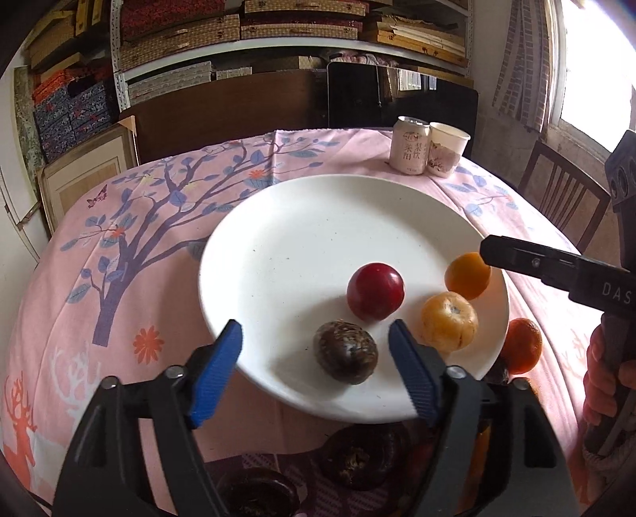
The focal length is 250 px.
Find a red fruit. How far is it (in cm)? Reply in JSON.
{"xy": [376, 288], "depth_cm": 15.4}
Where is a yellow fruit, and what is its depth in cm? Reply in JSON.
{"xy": [449, 320], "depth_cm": 13.4}
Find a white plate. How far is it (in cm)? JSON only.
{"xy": [279, 263], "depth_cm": 21.3}
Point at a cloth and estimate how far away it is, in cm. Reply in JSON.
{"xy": [111, 300], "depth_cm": 18.1}
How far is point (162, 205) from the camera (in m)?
0.30
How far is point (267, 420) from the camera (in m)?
0.13
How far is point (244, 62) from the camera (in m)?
0.84
